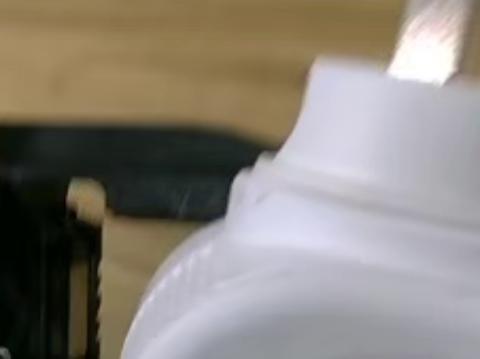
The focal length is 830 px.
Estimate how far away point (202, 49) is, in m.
0.327
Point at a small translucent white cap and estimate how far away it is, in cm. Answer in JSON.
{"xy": [425, 149], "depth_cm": 7.4}
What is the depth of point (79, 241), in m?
0.163
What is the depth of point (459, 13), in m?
0.086
